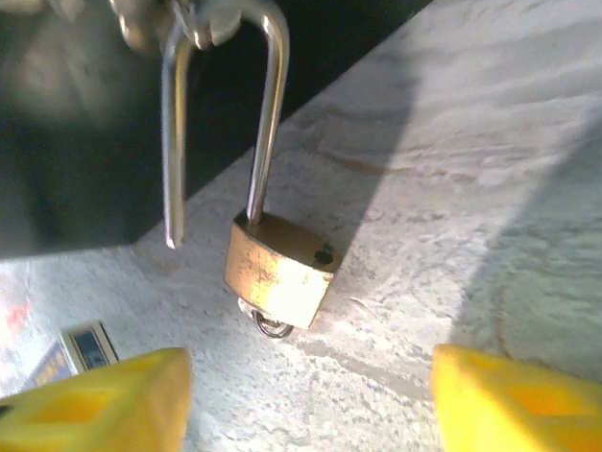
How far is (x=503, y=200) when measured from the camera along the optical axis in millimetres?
86

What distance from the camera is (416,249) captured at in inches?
3.82

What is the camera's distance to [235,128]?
0.108 m

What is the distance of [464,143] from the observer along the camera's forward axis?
0.293ft

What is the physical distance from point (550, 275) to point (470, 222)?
0.066ft

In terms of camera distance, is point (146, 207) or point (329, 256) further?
point (146, 207)

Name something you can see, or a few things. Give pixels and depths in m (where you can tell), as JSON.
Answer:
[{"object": "card", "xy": [83, 346], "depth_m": 0.165}, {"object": "padlock", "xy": [279, 271], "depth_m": 0.096}, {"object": "table", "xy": [452, 187], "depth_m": 0.091}, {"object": "small metal ring", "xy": [266, 328]}, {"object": "clasp", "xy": [134, 32]}]

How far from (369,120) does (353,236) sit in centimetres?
3.2

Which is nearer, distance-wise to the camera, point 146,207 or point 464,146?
point 464,146

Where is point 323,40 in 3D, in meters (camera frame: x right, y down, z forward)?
(0.005, -0.045, 0.091)

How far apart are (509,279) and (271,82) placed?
0.224 feet

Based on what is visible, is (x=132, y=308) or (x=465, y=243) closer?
(x=465, y=243)

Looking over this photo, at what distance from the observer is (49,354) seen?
0.554 feet

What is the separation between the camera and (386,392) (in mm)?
104

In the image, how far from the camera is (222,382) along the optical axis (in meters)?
0.138

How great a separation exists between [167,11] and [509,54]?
0.072m

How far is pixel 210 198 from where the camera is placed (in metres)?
0.135

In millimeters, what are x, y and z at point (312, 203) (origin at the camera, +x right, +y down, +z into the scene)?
(3, -7, 112)
